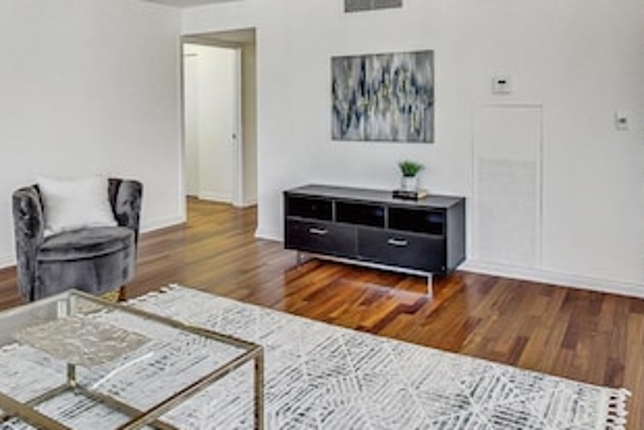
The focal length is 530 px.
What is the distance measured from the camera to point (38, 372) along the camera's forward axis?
2713 mm

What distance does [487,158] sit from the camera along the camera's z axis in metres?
4.14

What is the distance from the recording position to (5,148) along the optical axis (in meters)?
4.68

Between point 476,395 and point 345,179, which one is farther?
point 345,179

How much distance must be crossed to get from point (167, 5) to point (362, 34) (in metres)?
2.34

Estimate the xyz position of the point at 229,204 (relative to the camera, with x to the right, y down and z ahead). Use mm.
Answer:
(-1198, -184, 7410)

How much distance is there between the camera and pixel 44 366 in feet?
8.98

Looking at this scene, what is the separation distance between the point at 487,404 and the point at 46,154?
4.28 meters

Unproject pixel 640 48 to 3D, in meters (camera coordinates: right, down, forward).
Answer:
(2.22, -1.15, 3.38)

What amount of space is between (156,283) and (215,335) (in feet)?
7.17

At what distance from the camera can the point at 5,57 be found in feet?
15.0

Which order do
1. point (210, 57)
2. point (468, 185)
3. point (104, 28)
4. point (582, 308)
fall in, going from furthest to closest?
1. point (210, 57)
2. point (104, 28)
3. point (468, 185)
4. point (582, 308)

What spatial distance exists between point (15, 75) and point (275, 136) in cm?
224

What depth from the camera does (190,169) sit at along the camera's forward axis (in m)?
7.99

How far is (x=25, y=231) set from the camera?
3492 millimetres

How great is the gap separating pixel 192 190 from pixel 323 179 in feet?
11.3

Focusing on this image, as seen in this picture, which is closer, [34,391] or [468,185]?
[34,391]

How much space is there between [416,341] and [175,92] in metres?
4.19

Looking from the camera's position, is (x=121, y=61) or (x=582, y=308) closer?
(x=582, y=308)

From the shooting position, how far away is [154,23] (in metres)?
5.65

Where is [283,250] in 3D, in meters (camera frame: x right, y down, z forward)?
(-0.32, 0.30, 5.09)

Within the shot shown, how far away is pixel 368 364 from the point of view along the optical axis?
280 cm

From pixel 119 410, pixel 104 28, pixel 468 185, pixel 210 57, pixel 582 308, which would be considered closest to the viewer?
pixel 119 410
